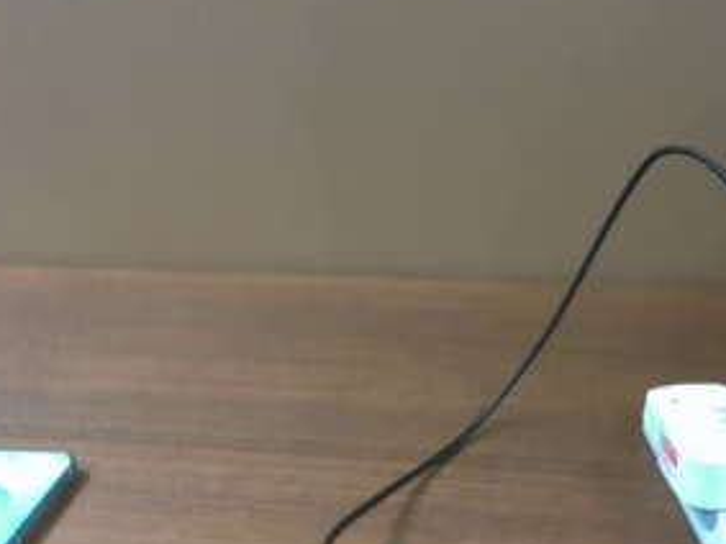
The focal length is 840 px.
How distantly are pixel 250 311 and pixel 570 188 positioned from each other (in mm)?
251

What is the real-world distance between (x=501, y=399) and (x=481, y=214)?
18.9 cm

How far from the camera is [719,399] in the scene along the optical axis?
35.8 centimetres

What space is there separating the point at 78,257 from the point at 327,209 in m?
0.215

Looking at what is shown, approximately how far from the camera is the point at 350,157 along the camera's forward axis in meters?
0.630

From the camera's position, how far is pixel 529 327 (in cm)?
56.6

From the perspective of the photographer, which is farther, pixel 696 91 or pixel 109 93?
pixel 109 93

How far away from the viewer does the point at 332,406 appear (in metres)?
0.486

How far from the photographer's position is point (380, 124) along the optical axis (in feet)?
2.016

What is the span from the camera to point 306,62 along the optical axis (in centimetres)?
60.7

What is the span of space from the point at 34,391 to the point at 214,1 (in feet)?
0.947

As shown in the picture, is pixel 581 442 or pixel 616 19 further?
pixel 616 19

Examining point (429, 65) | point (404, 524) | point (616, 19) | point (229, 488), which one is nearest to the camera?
point (404, 524)

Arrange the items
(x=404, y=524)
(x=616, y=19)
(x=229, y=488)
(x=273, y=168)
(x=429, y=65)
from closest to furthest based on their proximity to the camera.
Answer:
(x=404, y=524), (x=229, y=488), (x=616, y=19), (x=429, y=65), (x=273, y=168)

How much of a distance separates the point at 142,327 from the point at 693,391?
372mm

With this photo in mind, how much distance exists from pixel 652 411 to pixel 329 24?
349 mm

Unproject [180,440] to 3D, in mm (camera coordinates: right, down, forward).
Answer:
(-98, 92, 465)

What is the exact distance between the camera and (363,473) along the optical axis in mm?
426

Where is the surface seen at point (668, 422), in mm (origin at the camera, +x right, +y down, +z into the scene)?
(139, 68, 365)

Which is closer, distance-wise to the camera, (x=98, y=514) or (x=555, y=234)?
(x=98, y=514)

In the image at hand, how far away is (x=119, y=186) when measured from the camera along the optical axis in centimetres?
67.3

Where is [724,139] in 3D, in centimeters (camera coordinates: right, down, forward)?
(25.8, -9.5, 57.2)

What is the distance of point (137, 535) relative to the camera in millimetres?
394
